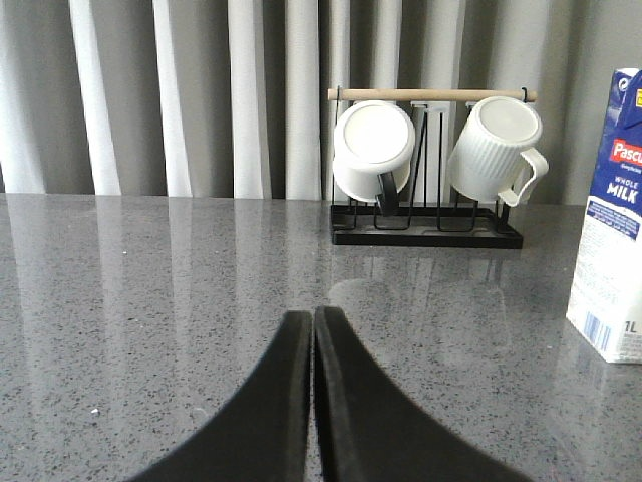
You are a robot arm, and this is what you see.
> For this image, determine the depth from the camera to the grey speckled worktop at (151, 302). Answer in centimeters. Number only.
42.9
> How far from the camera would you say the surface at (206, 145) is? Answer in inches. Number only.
30.1
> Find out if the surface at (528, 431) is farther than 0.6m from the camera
Nope.
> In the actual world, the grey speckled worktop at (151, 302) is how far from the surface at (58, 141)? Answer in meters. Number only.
0.480
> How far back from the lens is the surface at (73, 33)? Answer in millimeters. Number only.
712
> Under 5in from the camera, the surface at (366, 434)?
Yep.
